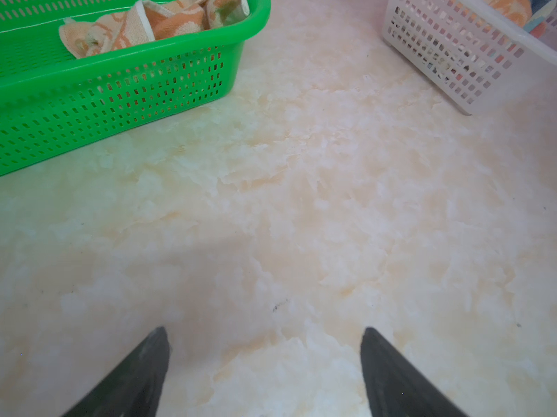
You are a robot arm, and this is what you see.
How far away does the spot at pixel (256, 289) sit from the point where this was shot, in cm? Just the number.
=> 21.2
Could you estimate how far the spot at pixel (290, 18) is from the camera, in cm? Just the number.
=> 38.4
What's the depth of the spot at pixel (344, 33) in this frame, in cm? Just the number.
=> 39.1
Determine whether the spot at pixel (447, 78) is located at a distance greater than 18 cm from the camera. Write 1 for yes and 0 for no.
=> 1
